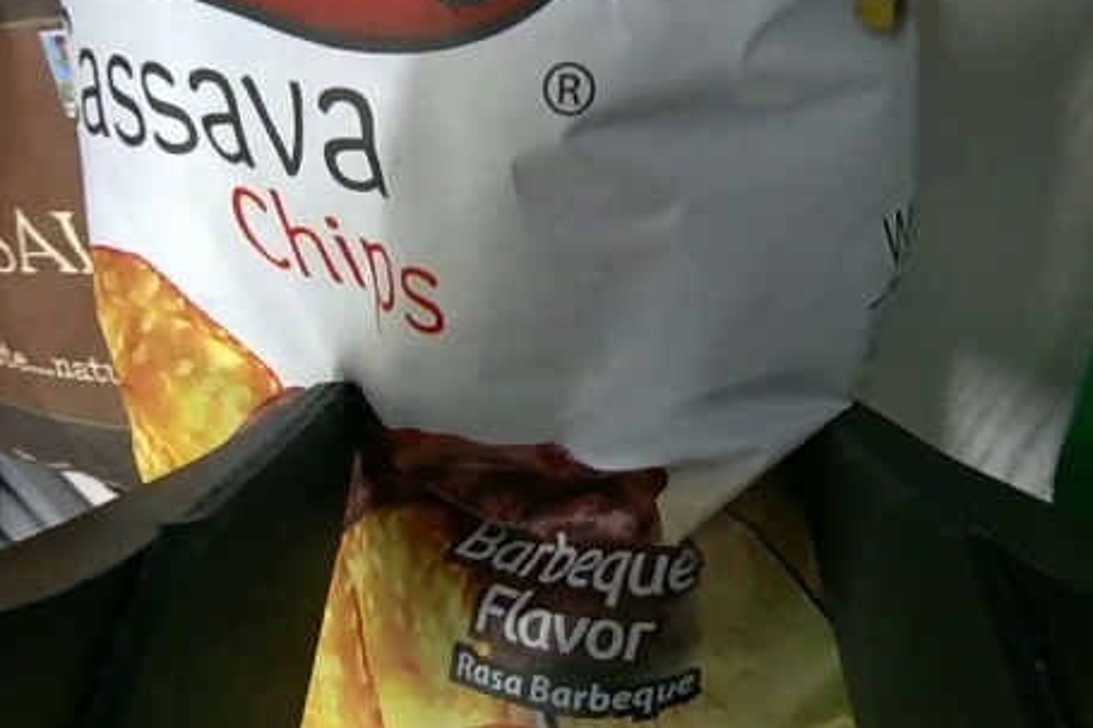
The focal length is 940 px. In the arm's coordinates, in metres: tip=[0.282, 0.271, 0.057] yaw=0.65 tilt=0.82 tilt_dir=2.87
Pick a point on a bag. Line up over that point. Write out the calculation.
Bag: pixel (496, 114)
Spot straight below the gripper: (572, 404)
Gap right in the picture ~ 0.015 m (measured in the arm's xy plane; from this camera angle, the point appears left of the landing spot)
Gap up in the picture ~ 0.048 m
Picture right, in the arm's axes = (cos(yaw), sin(yaw)) = (cos(0.65), sin(0.65)) = (0.796, 0.605)
Picture up, in the arm's axes = (-sin(yaw), cos(yaw)) = (-0.605, 0.796)
Move = gap right * picture right + gap up * picture up = 0.015 * (0.796, 0.605) + 0.048 * (-0.605, 0.796) = (-0.017, 0.047) m
Target = tip + move = (0.282, 0.271) + (-0.017, 0.047) = (0.265, 0.318) m
Distance to move = sqrt((-0.017)**2 + 0.047**2) = 0.050 m
Lined up before the move (within 0.02 m)? 0.050 >= 0.02, so no
